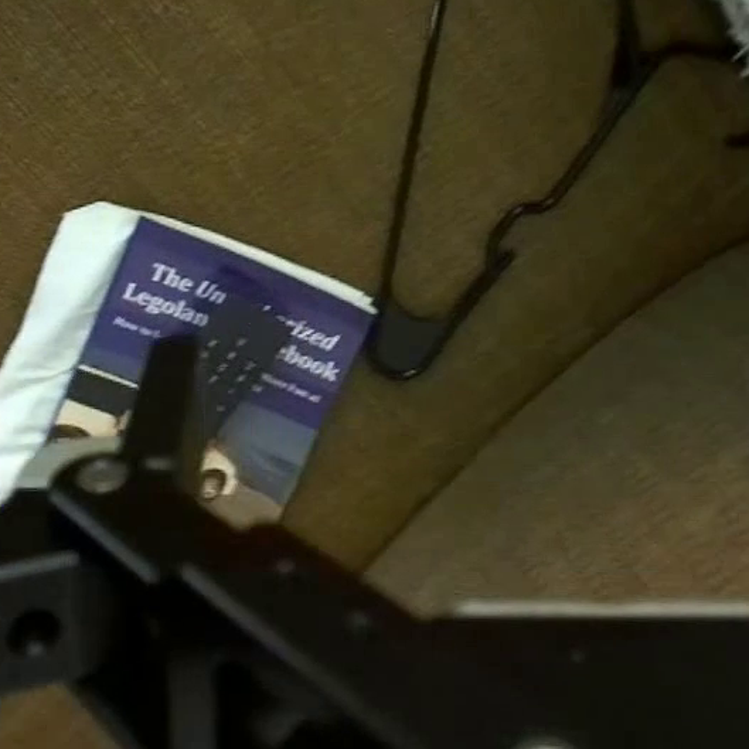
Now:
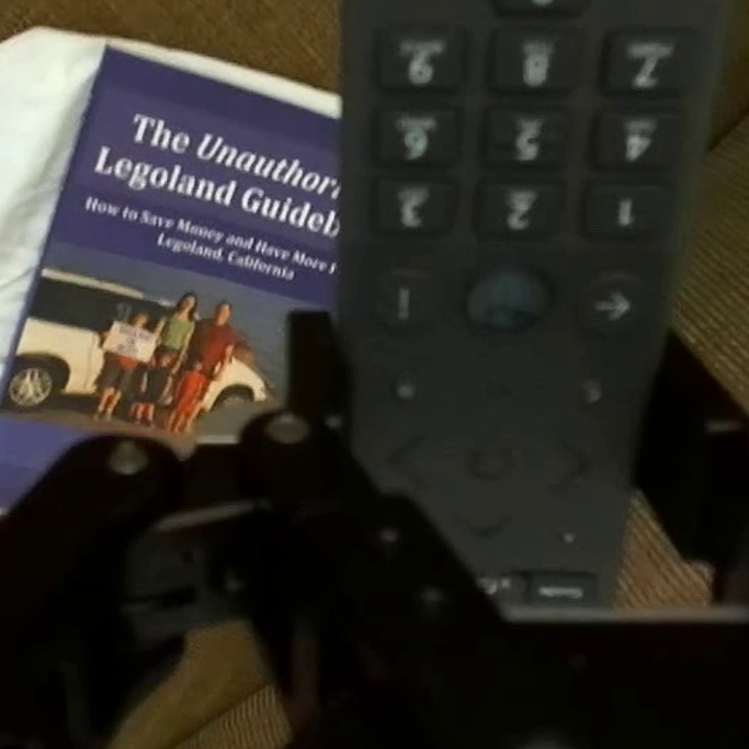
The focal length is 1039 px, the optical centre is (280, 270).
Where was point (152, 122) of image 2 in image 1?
[166, 269]
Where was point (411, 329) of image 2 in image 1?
moved
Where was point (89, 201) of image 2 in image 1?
[118, 320]
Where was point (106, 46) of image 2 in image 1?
[141, 216]
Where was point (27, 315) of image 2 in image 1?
[65, 398]
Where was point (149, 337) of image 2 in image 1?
hidden
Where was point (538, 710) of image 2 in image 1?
on the gripper
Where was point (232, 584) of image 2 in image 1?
on the gripper
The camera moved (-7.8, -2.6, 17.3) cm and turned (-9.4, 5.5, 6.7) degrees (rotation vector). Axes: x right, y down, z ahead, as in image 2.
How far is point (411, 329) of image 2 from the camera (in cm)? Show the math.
Same point in image 1: it moved, so can't triangulate
Depth ≈ 14.4 cm
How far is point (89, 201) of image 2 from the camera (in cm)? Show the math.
Same point in image 1: (118, 320)
Lens distortion: small
With the camera's turn undone = (118, 320) rotated by (9.4, -5.5, -6.7) degrees = (10, 174)
Parallax in x = 10 - 89 = -79 px
Pixels from centre = 10 - 280 = -270 px
Depth = (focal length · move right - pixels from centre · move ahead) / parallax = (1039 · (-7.8) - (-270) · 17.3) / (-79) = (-8104.2 - (-4671)) / (-79) = -3433.2 / (-79) = 43.5 cm
